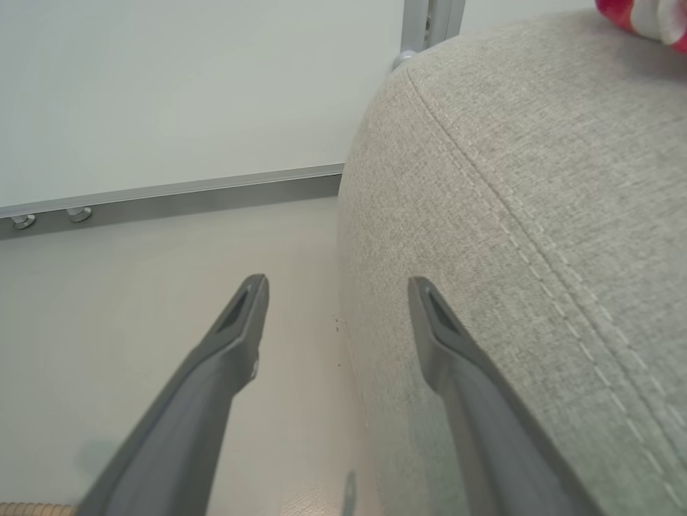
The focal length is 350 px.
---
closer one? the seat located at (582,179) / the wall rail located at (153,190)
The seat.
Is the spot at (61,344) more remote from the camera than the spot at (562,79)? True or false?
True.
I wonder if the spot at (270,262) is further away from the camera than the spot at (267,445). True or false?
True.
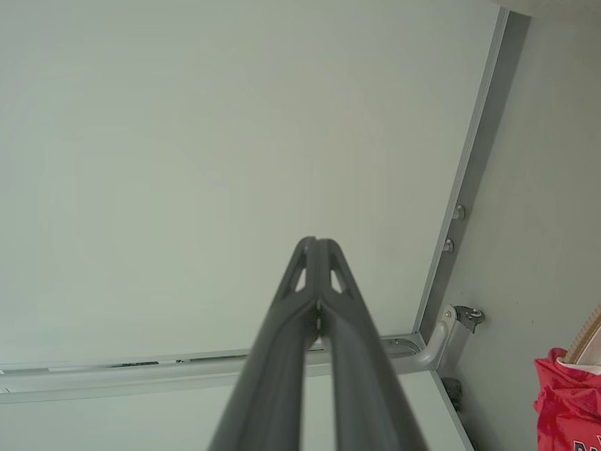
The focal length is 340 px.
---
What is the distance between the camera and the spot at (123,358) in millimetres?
About 885 millimeters.
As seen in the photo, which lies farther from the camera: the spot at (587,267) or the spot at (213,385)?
The spot at (213,385).
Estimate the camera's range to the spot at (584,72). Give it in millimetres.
About 477 millimeters.
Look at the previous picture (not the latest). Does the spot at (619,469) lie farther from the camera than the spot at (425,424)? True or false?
False.
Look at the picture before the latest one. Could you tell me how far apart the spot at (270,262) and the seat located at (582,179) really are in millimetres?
About 433 millimeters.
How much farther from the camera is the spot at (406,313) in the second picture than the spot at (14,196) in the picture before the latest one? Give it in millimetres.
436 millimeters.
